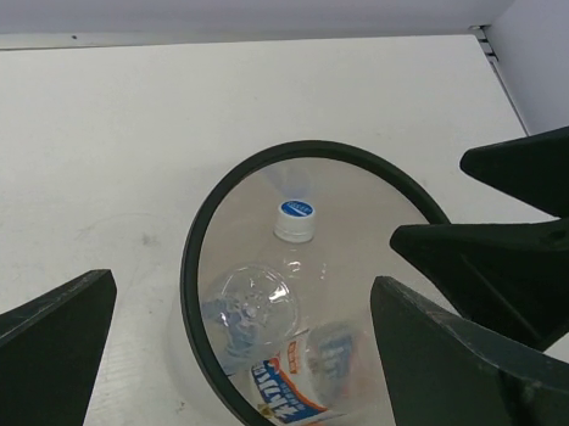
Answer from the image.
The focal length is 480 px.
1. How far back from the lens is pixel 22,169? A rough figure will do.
49 centimetres
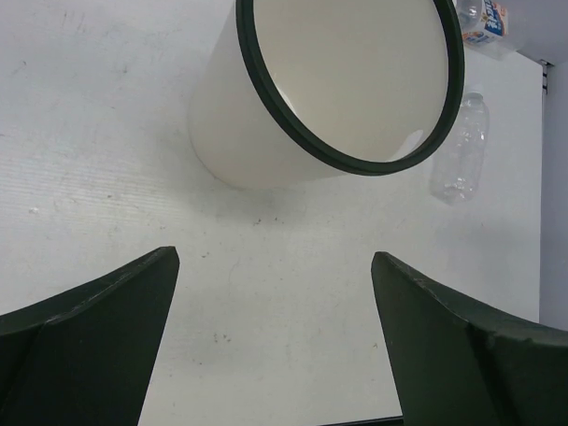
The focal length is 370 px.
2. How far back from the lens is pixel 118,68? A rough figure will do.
41 centimetres
